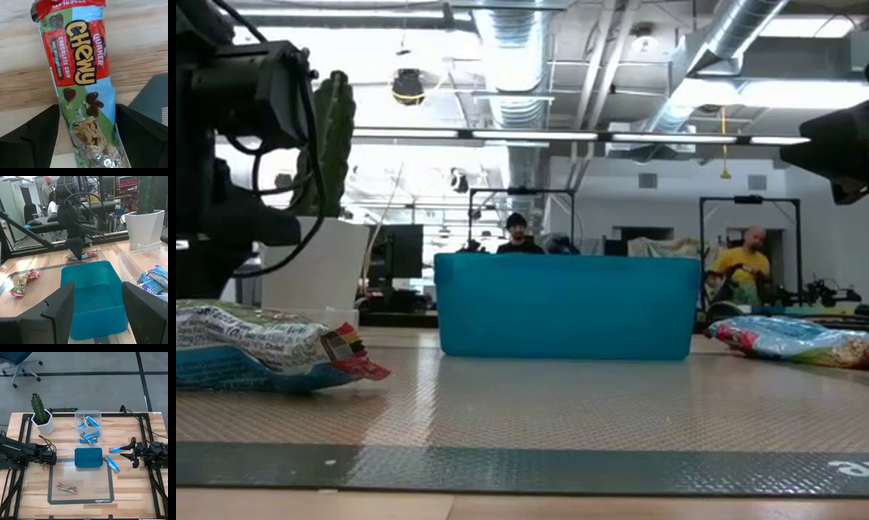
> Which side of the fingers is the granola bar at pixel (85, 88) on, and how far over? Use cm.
The side offset from the fingertips to the granola bar at pixel (85, 88) works out to 0.4 cm left.
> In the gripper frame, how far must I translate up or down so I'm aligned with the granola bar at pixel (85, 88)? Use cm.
To bring the jaws onto the granola bar at pixel (85, 88) vertically in the wrist view, the gripper should travel 2.4 cm up.
